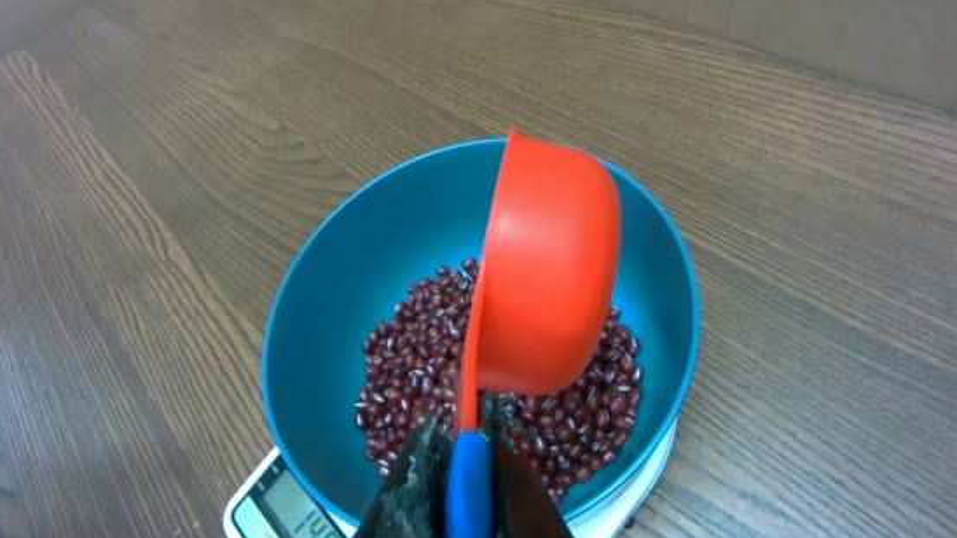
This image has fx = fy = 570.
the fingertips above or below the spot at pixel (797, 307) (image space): below
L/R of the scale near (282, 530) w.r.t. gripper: left
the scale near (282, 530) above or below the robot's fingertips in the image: below
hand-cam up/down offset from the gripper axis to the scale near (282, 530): 17cm down
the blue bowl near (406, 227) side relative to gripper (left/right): left
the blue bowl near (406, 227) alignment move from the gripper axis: 4cm left, 4cm down
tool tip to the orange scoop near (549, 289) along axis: 3cm
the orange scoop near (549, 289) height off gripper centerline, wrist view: 2cm up
